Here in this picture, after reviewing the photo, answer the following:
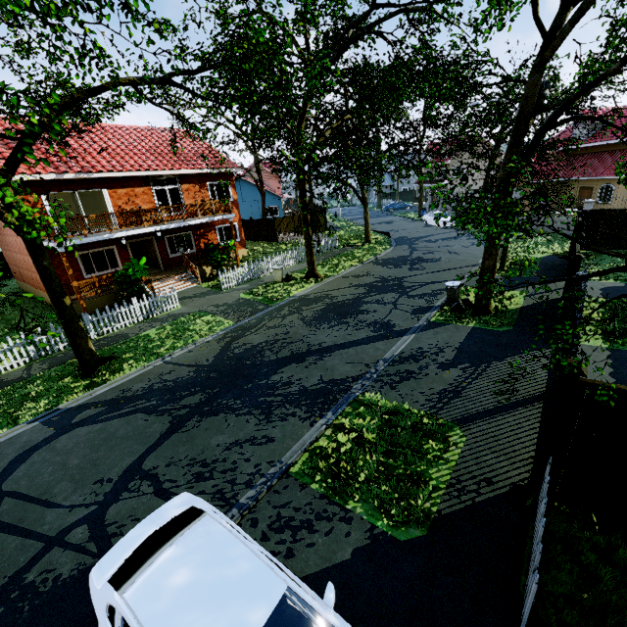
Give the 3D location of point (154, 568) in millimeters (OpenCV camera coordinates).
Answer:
(-1874, 3003, 3689)

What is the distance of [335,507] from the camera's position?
18.2 feet

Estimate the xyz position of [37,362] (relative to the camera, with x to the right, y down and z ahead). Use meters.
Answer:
(-10.34, 1.86, 11.76)

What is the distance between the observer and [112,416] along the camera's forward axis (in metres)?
8.61

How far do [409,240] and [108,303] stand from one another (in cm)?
2305

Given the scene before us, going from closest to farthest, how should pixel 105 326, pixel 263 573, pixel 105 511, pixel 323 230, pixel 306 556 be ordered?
pixel 263 573 → pixel 306 556 → pixel 105 511 → pixel 105 326 → pixel 323 230

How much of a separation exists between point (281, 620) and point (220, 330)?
10607 millimetres

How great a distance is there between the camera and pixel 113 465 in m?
7.00

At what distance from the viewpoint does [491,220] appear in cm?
346

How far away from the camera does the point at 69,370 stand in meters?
11.1

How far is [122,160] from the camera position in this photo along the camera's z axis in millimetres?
18141

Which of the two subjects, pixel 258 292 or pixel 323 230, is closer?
pixel 258 292

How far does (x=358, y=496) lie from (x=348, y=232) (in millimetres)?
29313

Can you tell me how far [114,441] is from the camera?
304 inches

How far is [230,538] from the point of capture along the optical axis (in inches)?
151

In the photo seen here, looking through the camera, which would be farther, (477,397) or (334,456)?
(477,397)

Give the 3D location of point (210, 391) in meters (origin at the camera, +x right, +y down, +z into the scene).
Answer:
(-3.06, 2.31, 9.29)

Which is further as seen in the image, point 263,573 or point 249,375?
point 249,375

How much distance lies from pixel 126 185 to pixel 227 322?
11224mm

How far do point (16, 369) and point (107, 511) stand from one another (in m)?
8.94

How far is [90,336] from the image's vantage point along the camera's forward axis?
1327 centimetres

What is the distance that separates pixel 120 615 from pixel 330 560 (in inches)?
109

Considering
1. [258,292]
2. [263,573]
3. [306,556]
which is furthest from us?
[258,292]
